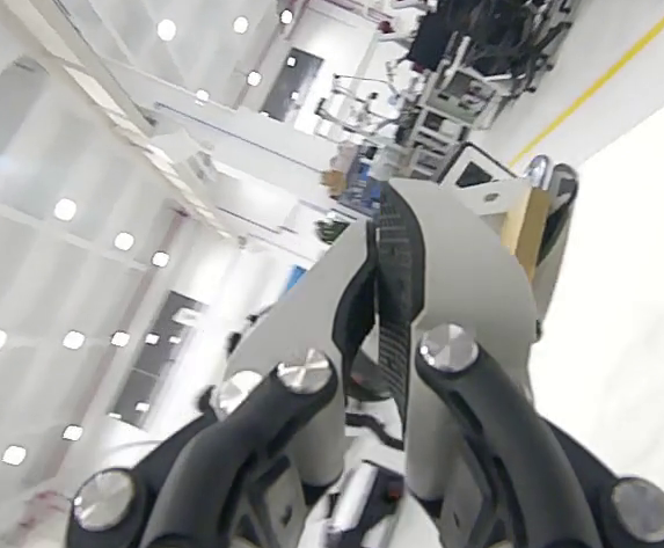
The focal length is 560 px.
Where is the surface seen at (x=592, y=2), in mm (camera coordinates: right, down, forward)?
(1791, -1843, 3532)

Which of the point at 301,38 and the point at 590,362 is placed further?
the point at 301,38

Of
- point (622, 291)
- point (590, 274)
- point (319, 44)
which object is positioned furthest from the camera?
point (319, 44)

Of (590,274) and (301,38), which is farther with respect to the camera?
(301,38)

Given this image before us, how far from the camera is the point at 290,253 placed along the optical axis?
658.8 centimetres

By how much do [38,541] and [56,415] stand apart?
1374mm

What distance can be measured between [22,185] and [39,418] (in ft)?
8.896

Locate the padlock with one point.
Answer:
(523, 225)

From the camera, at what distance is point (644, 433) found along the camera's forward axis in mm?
380

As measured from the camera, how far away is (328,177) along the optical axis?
17.730ft

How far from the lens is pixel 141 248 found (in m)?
6.481

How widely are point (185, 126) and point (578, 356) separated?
5.201 meters

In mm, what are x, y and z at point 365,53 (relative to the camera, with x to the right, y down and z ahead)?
(430, -2582, 6270)

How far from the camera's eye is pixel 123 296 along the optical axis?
20.827ft

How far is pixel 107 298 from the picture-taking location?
6237mm

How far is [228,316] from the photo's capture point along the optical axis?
6.526 metres

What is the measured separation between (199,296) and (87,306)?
1.212 meters

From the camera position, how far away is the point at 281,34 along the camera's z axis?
6393 millimetres
